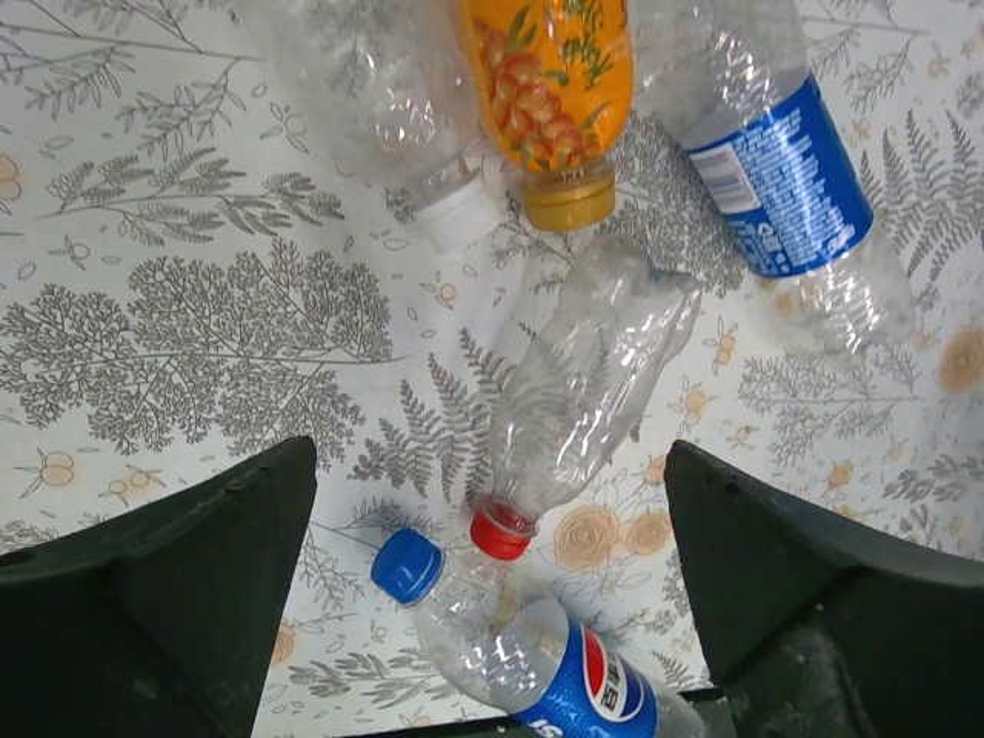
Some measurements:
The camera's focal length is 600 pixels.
In this gripper-camera shot, is the blue-labelled bottle at (726, 80) positioned more than 50 centimeters from the fingertips, measured point to point? (yes/no)
Answer: No.
Across the image, toward the blue-labelled bottle at (726, 80), which way does the orange bottle at (551, 60) need to go? Left or right?
Answer: right
in this photo, which way does the Pepsi label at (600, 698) have to slide to end up at the blue cap at (408, 561): right or left?
Answer: left
